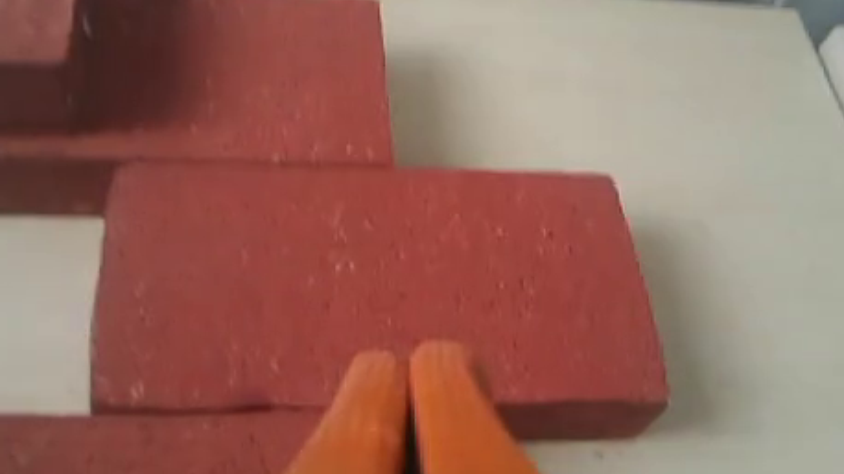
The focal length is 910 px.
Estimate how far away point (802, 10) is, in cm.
66.2
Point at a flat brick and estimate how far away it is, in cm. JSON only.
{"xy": [363, 272], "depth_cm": 38.6}
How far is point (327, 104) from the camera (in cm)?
43.6
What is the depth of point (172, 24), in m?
0.450
